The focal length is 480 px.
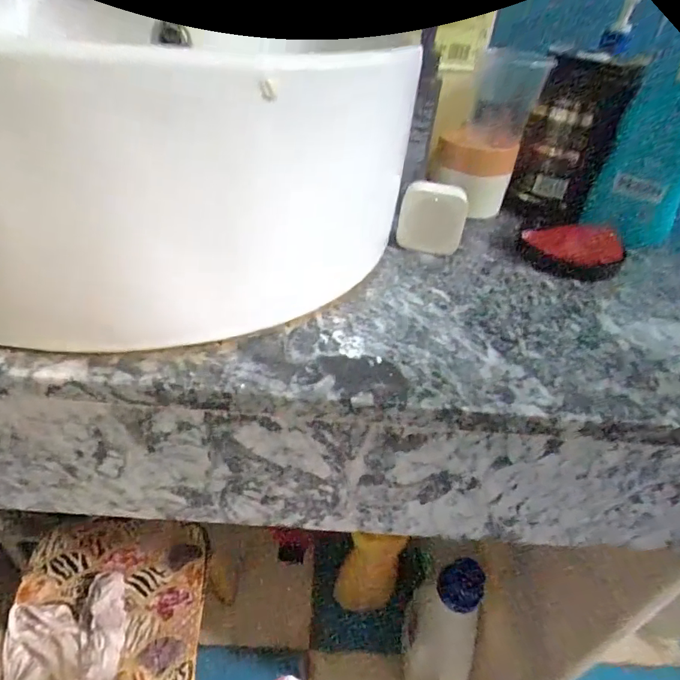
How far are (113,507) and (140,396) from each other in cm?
11.6

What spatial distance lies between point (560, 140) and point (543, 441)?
0.322 metres

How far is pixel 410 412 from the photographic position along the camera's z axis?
0.853ft

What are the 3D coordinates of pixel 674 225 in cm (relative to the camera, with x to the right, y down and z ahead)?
(31.8, -10.9, 45.2)

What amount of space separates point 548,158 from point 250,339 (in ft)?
1.169

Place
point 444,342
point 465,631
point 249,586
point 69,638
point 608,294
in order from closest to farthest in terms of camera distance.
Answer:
point 444,342 < point 608,294 < point 69,638 < point 465,631 < point 249,586

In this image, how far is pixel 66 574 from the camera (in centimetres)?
58.1

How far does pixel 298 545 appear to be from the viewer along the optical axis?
840 mm

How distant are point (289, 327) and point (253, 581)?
2.306 feet

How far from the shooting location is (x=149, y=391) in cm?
25.2

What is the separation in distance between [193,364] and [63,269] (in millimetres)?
92

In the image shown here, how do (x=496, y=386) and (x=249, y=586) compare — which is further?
(x=249, y=586)

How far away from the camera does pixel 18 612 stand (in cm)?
53.0

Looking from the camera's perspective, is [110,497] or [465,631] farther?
[465,631]

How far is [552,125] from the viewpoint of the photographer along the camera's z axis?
45.3 cm

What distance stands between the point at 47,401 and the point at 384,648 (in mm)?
721

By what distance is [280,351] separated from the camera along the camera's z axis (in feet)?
0.923

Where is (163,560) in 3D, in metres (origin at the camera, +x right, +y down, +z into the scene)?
(-0.225, 0.280, 0.606)

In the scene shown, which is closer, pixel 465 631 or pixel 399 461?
pixel 399 461

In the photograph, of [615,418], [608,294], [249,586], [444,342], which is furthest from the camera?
[249,586]

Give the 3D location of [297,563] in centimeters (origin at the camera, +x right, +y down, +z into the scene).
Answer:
(-7.4, 39.3, 83.9)

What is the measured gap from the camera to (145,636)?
0.539 metres

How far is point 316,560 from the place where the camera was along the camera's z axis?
0.832 meters
